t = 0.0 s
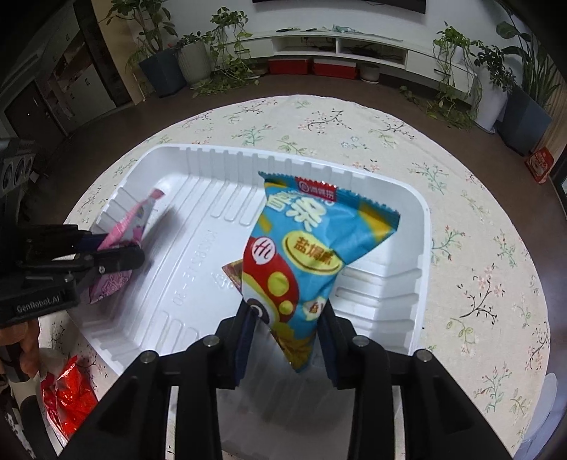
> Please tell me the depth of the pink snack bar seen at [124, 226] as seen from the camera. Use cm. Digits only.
12.7
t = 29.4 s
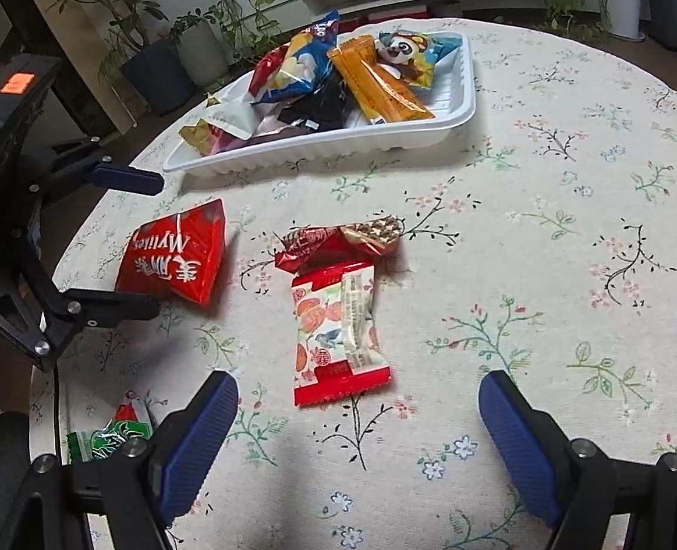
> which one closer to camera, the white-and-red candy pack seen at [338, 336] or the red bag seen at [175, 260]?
white-and-red candy pack
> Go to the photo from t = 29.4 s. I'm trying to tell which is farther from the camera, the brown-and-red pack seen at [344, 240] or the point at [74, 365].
point at [74, 365]
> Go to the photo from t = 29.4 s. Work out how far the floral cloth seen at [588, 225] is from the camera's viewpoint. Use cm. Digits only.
14.3
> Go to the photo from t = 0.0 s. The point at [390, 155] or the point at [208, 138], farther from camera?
point at [208, 138]
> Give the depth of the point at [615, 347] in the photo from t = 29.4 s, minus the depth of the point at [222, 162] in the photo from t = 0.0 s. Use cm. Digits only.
-5.9
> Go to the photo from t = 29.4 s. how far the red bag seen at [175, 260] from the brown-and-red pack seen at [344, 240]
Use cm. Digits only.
9.0
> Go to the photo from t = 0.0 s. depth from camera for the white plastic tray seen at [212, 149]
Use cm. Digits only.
16.2
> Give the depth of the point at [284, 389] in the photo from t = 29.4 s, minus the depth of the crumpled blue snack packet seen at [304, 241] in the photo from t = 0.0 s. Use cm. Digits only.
6.3
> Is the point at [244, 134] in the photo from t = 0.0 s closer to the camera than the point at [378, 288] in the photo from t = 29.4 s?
Nope.
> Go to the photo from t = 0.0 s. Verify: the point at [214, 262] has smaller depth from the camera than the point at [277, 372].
Nope.
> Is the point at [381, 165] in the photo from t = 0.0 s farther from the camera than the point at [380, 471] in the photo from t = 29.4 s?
Yep.
